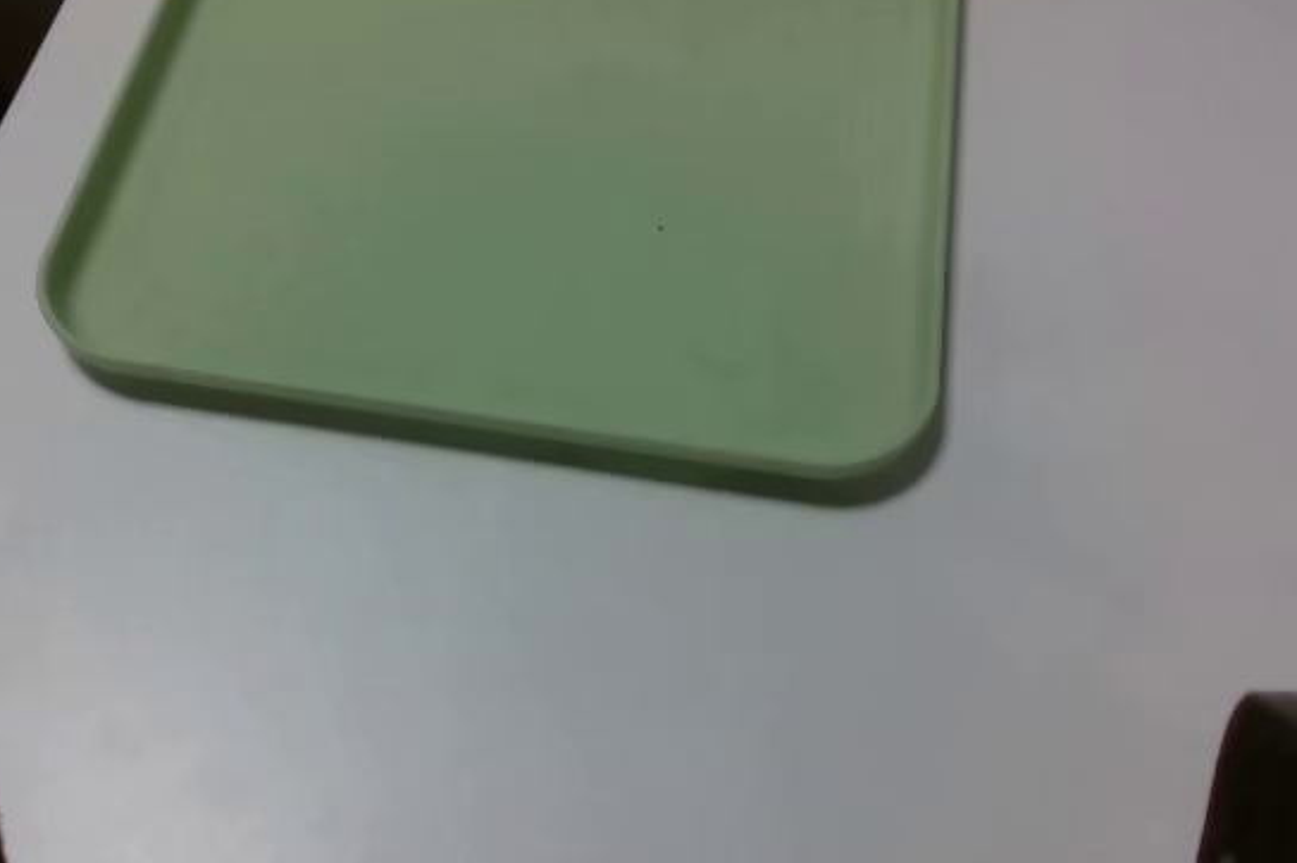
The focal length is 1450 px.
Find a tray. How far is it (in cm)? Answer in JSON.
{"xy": [559, 177], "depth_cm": 41.3}
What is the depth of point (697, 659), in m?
0.343
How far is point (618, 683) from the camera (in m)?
0.341
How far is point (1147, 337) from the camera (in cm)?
38.6
